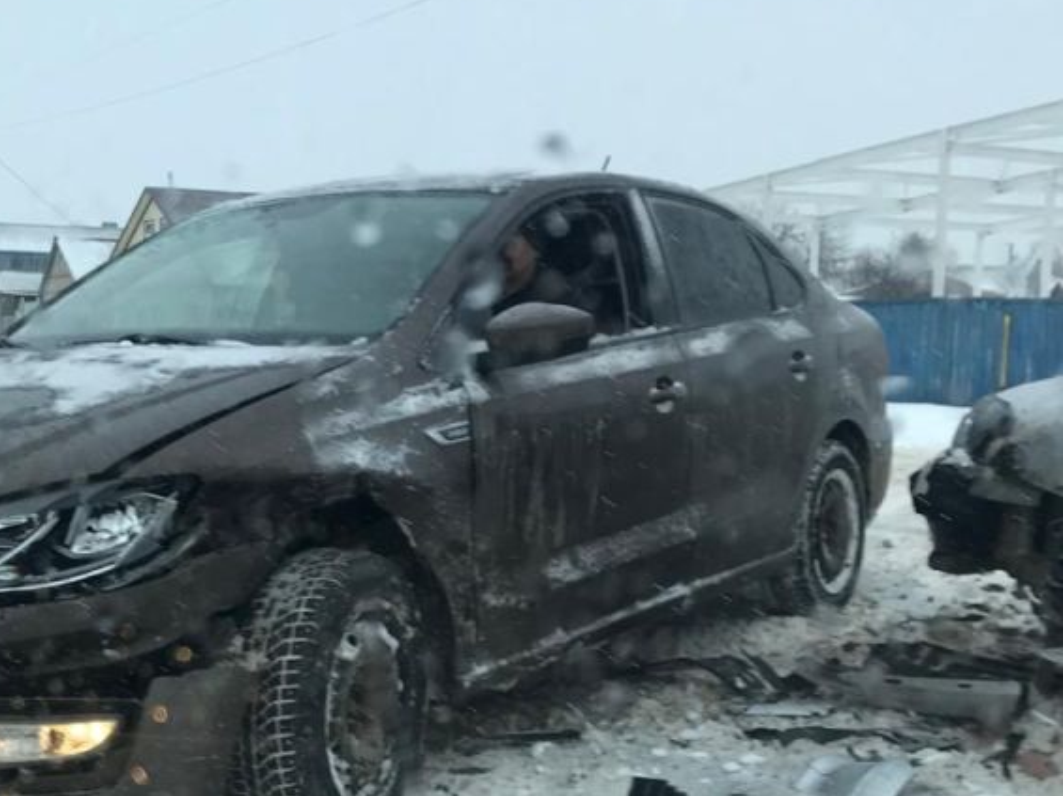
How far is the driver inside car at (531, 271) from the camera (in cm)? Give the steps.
Edge pixels: (494, 305), (578, 305)
Real size: about 24.9 cm
Size in pixels = 578 - 494 = 84 px
Focal length: about 1570 px
Depth = focal length * real size / size in pixels = 1570 * 24.9 / 84 = 465.4 cm
